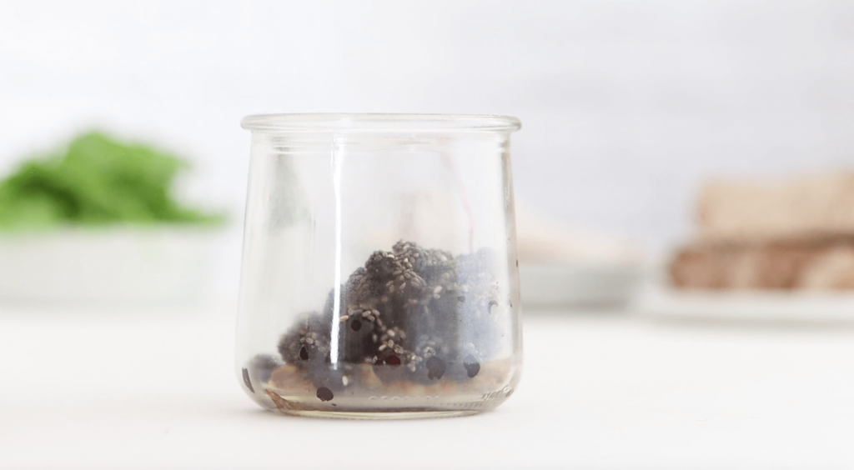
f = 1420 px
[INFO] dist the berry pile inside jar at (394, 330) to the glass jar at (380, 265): 0.017 meters
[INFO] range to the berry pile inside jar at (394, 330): 0.361 meters
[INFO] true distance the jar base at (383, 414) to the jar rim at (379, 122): 0.076 meters
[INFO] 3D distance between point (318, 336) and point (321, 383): 0.012 meters
